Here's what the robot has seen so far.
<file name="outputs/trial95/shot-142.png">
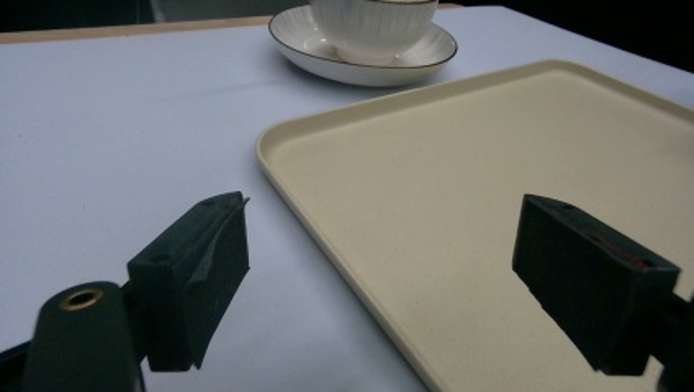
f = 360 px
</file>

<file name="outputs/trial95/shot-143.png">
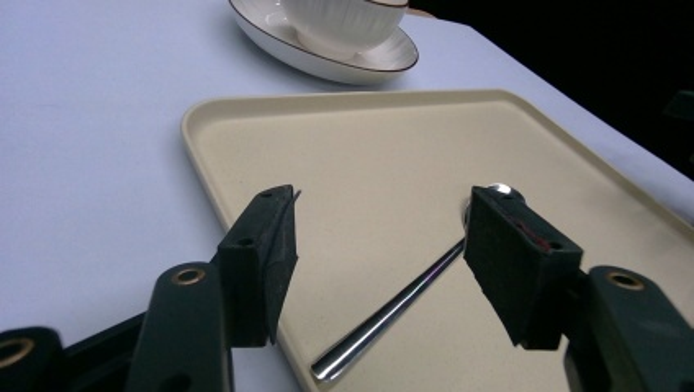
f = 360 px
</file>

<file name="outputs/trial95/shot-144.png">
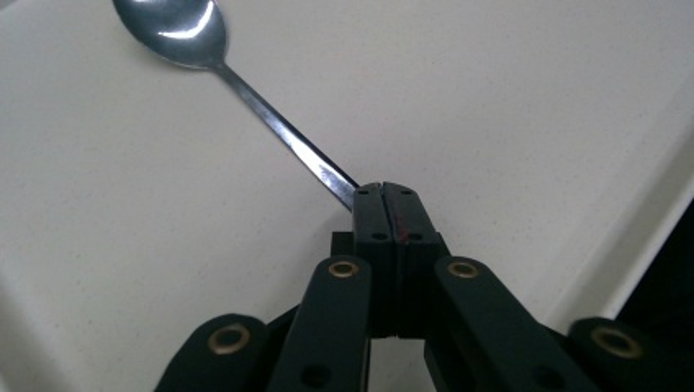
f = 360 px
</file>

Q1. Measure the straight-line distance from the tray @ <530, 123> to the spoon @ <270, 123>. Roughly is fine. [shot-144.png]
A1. 0.10 m.

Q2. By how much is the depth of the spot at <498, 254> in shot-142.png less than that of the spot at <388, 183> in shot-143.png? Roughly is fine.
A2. 0.05 m.

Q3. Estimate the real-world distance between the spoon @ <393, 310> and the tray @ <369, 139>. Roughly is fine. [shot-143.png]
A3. 0.14 m.

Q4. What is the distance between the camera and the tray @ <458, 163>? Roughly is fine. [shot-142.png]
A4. 0.25 m.

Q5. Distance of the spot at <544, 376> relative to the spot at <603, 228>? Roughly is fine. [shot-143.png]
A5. 0.18 m.

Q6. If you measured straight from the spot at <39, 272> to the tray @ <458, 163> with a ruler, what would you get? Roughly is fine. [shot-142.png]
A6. 0.24 m.

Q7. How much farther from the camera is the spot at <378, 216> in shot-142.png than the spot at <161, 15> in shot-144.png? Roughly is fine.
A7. 0.06 m.

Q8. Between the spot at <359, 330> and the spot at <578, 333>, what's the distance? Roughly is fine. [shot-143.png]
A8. 0.10 m.

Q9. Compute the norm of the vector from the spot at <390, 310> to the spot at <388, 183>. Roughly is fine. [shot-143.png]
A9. 0.09 m.

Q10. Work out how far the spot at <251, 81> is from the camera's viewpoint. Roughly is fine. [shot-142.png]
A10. 0.31 m.

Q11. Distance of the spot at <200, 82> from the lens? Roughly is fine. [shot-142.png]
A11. 0.30 m.

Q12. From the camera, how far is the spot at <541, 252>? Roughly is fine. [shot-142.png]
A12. 0.09 m.

